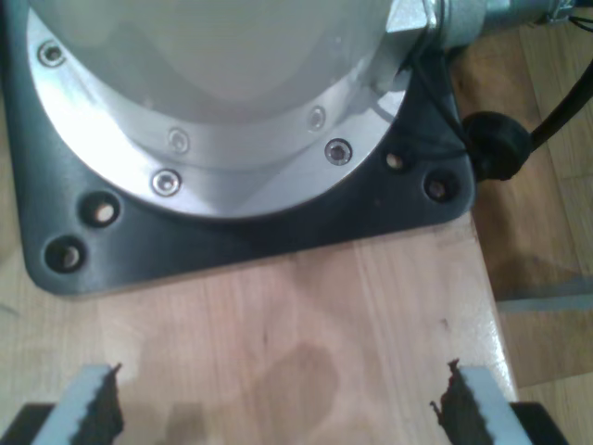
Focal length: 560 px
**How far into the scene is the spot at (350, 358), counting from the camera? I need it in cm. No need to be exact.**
Roughly 18 centimeters from the viewpoint.

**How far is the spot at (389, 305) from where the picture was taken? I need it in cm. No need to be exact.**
19 centimeters or so.

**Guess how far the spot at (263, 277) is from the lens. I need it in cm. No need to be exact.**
Depth: 18 centimeters.

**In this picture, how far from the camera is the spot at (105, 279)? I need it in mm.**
The spot at (105, 279) sits about 175 millimeters away.

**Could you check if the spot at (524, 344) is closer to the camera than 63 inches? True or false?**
True.

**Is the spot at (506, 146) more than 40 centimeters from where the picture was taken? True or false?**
False.

